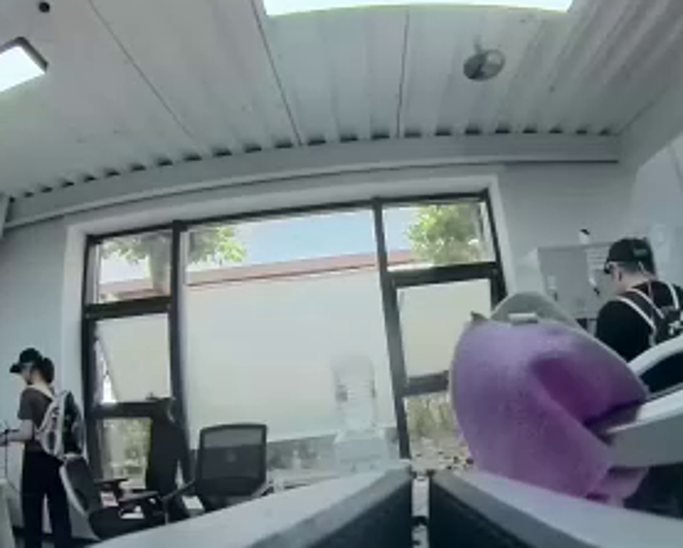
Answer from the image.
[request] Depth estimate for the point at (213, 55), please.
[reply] 1.90 meters.
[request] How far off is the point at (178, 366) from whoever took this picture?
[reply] 2.95 meters.
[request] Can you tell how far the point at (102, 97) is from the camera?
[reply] 2.08 meters.
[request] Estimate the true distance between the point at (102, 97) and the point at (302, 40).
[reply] 1.29 meters.
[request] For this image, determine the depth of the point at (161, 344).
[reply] 3.10 meters.
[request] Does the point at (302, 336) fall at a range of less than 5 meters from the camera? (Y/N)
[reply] Y.
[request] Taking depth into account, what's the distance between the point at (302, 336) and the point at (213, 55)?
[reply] 2.04 meters.
